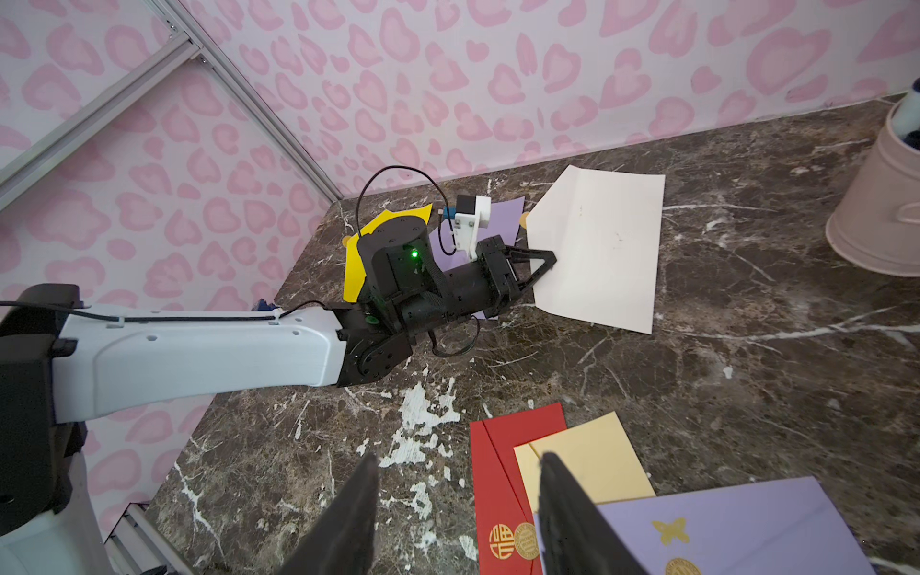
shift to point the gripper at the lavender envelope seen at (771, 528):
Right 23.7 centimeters; down 17.2 centimeters.
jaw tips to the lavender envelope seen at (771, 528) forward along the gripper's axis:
8.1 centimeters.
